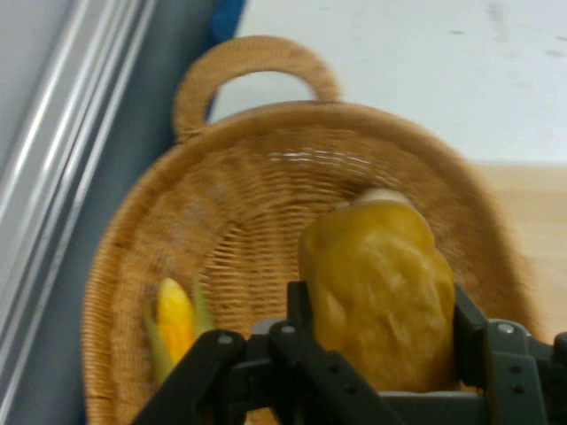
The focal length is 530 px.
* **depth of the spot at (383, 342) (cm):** 14.8
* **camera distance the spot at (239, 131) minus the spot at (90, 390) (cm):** 6.4
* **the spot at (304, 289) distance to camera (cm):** 16.6
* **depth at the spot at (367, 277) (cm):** 15.3
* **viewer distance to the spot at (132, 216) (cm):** 36.5
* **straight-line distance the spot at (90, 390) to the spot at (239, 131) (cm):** 18.9
